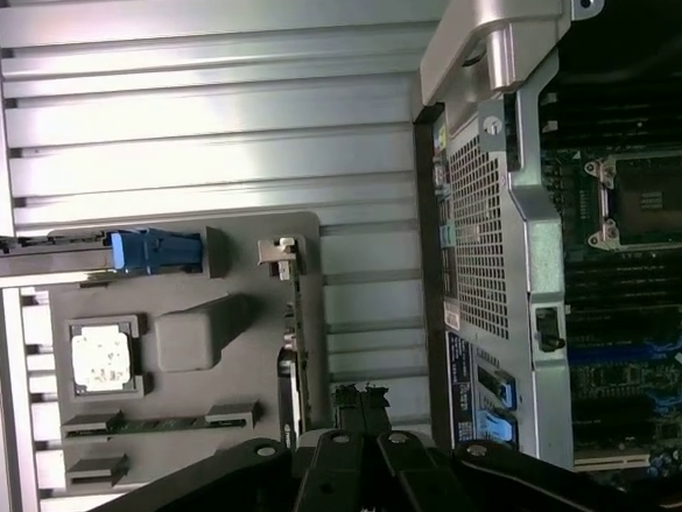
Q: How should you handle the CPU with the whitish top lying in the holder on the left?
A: Grip it gently by its edges and avoid touching the contacts underneath.
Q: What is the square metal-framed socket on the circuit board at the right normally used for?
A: Holding a computer processor
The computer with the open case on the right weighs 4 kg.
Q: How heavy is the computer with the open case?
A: 4 kg
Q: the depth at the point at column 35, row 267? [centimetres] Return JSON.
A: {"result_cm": 21.4}
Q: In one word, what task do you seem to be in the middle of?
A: Assembly
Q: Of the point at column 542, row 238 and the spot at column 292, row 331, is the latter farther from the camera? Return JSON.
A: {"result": true}
